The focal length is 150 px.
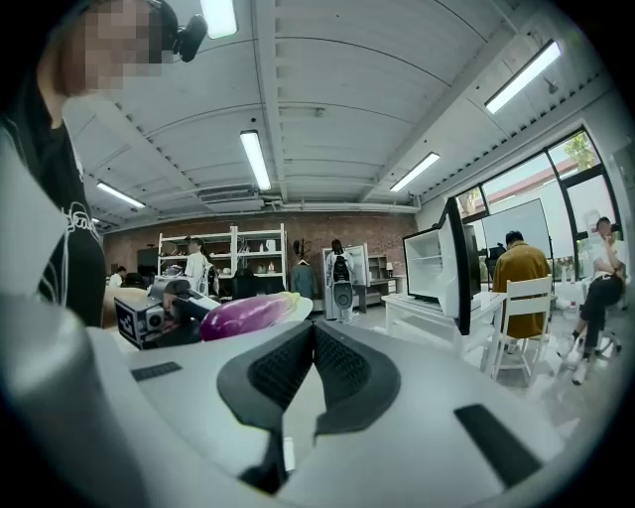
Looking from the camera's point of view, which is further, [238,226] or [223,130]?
[238,226]

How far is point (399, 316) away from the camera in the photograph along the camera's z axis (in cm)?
116.0

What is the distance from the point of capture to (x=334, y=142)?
2028 mm

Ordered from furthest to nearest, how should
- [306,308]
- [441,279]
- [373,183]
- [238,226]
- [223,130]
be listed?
[238,226] > [373,183] > [223,130] > [441,279] > [306,308]

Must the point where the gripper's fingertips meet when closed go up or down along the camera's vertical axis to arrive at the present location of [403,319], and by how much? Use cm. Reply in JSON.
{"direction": "down", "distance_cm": 54.6}

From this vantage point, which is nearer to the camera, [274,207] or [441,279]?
[441,279]

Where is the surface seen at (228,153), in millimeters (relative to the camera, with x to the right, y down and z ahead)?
(-1423, -1533, 1980)

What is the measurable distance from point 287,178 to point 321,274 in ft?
7.436

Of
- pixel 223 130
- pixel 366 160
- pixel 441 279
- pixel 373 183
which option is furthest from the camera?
pixel 373 183

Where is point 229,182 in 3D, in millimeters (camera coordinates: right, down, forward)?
(-1800, -1366, 2701)

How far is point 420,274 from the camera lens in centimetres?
107.3

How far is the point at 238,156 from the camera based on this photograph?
2094mm

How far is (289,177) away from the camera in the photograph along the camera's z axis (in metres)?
2.863

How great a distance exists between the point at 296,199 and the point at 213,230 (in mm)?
2307

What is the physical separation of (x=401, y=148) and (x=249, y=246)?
11.656ft

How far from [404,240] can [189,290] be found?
1.299 meters

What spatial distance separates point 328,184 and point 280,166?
1274 millimetres

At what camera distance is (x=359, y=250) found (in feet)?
9.357

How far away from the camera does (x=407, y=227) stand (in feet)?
13.661

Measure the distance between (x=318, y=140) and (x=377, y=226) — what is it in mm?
2848

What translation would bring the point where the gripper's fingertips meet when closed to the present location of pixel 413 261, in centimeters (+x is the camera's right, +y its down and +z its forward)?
(78.1, 5.4, 97.7)

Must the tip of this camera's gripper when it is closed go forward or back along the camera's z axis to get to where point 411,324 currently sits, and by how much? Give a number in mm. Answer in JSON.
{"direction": "forward", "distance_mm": 844}

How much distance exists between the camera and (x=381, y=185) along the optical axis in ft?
10.770

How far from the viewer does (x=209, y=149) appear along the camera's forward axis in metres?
1.791

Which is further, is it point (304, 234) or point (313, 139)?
point (304, 234)

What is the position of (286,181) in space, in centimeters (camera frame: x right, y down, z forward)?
(-59.1, -129.6, 272.5)

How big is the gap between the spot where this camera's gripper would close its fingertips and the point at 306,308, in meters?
0.122
